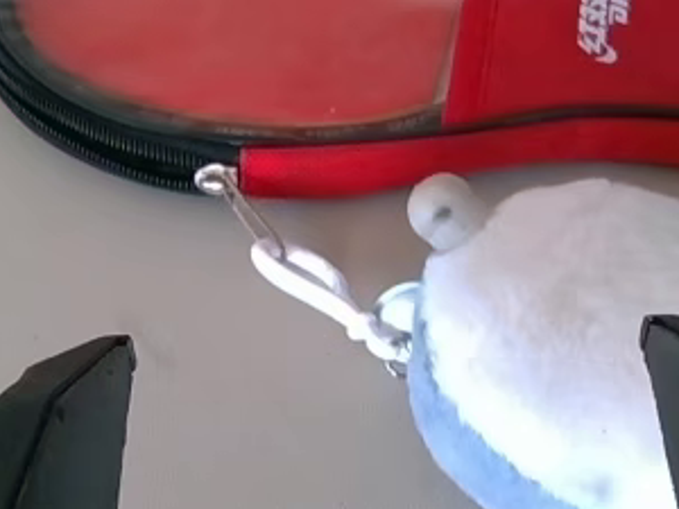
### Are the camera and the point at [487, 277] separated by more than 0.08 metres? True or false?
true

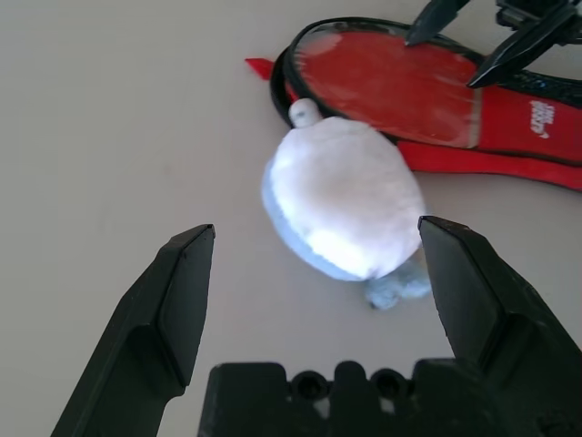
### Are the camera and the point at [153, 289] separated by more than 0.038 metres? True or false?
true

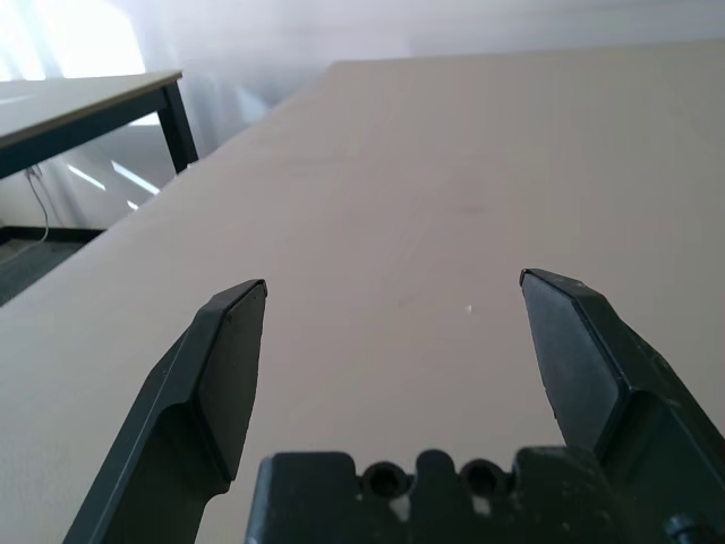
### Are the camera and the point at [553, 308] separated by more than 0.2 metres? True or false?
false

